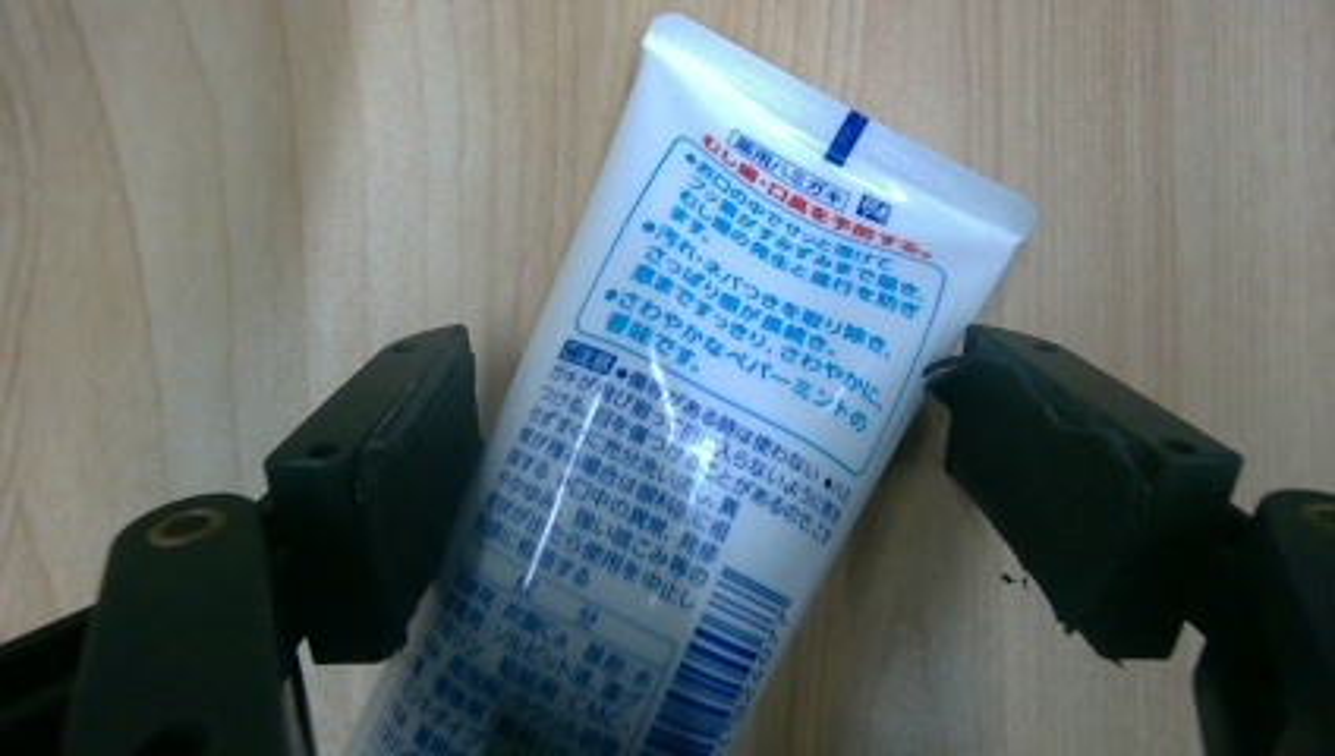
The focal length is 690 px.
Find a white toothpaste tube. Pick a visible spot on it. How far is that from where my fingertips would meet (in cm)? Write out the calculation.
Where the fingertips would meet: at (728, 390), depth ≈ 11.2 cm
White toothpaste tube: at (795, 247), depth ≈ 9.3 cm
Ahead = object depth - fingertip depth = 9.3 - 11.2 = -1.9 cm
Right of the fingertips ≈ 0.7 cm
Down from the fingertips ≈ -2.0 cm
Total distance = √(ahead² + right² + down²) = √((-1.9)² + 0.7² + (-2.0)²) = 2.8 cm
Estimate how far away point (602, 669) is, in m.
0.073
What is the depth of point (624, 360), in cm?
8.1
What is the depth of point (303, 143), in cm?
10.6
